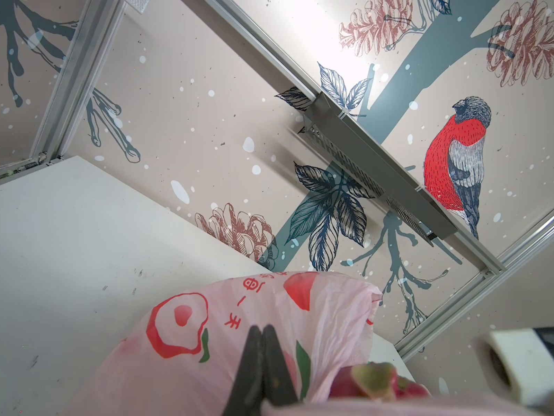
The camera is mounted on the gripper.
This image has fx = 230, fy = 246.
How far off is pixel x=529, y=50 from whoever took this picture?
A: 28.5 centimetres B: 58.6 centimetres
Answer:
B
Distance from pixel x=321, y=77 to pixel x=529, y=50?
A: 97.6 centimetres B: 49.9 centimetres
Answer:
B
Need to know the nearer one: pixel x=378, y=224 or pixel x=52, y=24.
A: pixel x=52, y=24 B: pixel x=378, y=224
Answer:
A
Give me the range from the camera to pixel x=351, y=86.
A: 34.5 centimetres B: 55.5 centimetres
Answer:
B
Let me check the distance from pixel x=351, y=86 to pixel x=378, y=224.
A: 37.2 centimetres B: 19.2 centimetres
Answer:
A
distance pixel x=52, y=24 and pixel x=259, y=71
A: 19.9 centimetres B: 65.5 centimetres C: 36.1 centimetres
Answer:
C
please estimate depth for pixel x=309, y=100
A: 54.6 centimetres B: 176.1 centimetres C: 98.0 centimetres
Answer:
A
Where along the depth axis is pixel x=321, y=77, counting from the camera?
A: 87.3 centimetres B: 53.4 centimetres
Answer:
B
